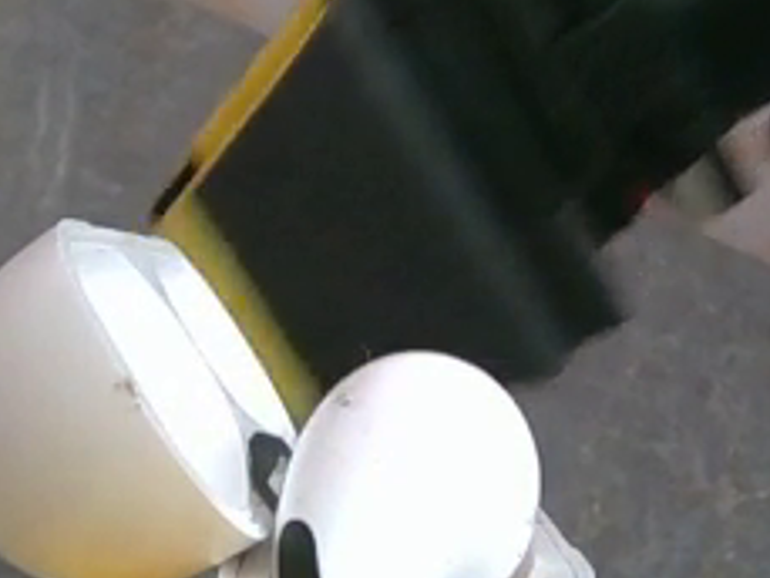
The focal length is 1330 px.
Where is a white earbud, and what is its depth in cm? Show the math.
Pixel: (411, 499)
Endpoints: (285, 471), (536, 502)
Apparent span = √((536 - 285)² + (502 - 471)²) = 253 px
True span ≈ 1.4 cm
Distance = focal length × true span / apparent span = 1330 × 1.4 / 253 = 7.4 cm
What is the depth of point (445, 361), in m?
0.079
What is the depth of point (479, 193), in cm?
17.9
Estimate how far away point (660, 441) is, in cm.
57.1
